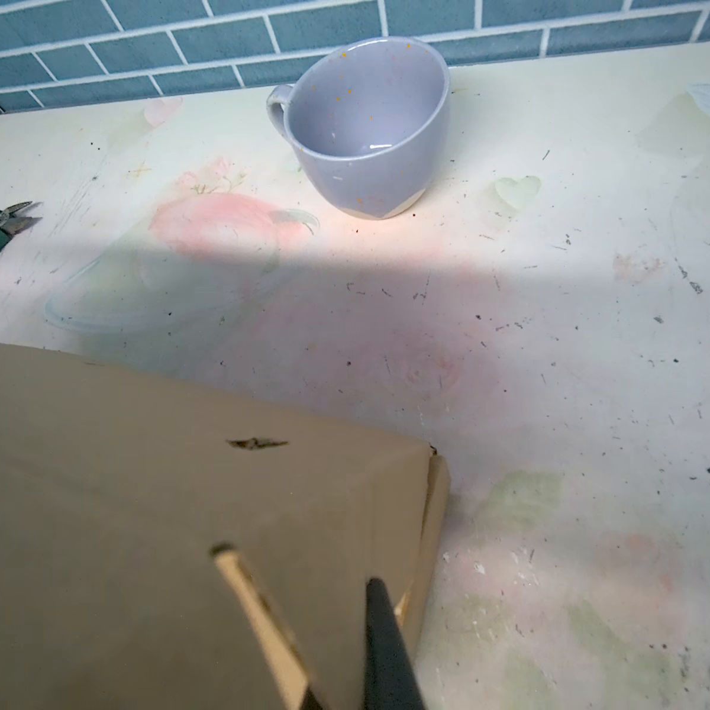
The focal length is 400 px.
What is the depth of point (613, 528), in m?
0.215
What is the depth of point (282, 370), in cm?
30.2
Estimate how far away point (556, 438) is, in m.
0.240
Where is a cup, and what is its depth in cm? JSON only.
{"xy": [360, 116], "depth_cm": 33.7}
